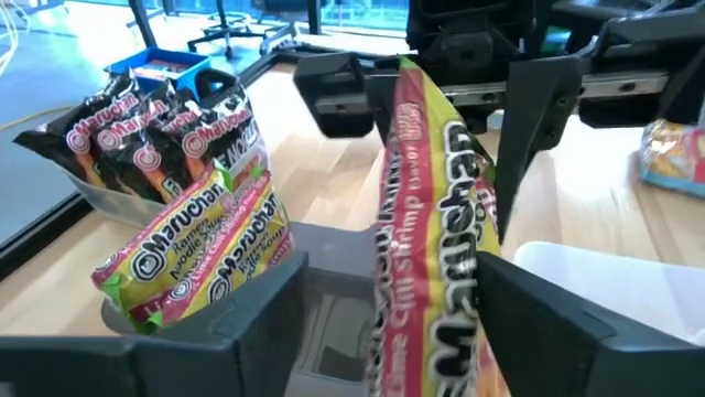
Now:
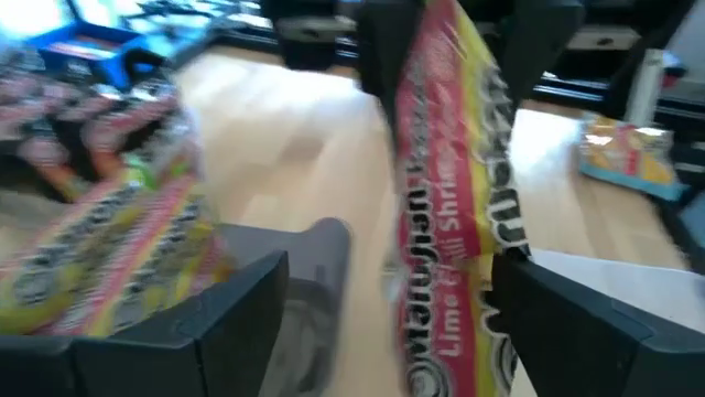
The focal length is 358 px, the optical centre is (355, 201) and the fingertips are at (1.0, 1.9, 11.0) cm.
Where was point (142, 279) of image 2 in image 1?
[230, 264]
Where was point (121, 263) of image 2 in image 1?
[213, 249]
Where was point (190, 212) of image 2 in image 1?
[265, 209]
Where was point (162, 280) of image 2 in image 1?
[244, 266]
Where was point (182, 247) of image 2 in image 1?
[260, 239]
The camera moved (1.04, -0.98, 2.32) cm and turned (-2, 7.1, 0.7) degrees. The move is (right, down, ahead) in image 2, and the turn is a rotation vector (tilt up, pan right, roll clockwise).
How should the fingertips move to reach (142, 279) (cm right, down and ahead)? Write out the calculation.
In image 1: (230, 264)
Lens distortion: small
Without the rotation = (230, 264) rotated by (2, -7.1, -0.7) degrees = (179, 256)
Disparity in x = 179 - 142 = 37 px
Pixels from centre = 179 - 355 = -176 px
Depth = (focal length * move right - pixels from centre * move ahead) / disparity = (358 * 1.04 - (-176) * 2.32) / 37 = (372.32 - (-408.32)) / 37 = 780.64 / 37 = 21.1 cm
Right of the camera = (x - centre x) * depth / focal length = (142 - 355) * 21.1 / 358 = -12.6 cm
Down from the camera = (y - centre y) * depth / focal length = (279 - 201) * 21.1 / 358 = 4.6 cm
Offset = (right, down, depth) - fingertips = (-12.6, 4.6, 21.1) - (1.0, 1.9, 11.0) = (-13.6, 2.7, 10.1) cm
Would the fingertips close on that exact spot? no
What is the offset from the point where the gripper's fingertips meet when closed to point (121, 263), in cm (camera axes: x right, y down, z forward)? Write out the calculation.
In image 1: (213, 249)
Lens distortion: small
Without the rotation = (213, 249) rotated by (2, -7.1, -0.7) degrees = (160, 241)
Disparity in x = 160 - 121 = 39 px
Pixels from centre = 160 - 355 = -195 px
Depth = (focal length * move right - pixels from centre * move ahead) / disparity = (358 * 1.04 - (-195) * 2.32) / 39 = (372.32 - (-452.4)) / 39 = 824.72 / 39 = 21.1 cm
Right of the camera ≈ -14.0 cm
Down from the camera ≈ 3.6 cm
Offset = (right, down, depth) - fingertips = (-14.0, 3.6, 21.1) - (1.0, 1.9, 11.0) = (-15.0, 1.7, 10.1) cm
Would the fingertips close on that exact spot? no
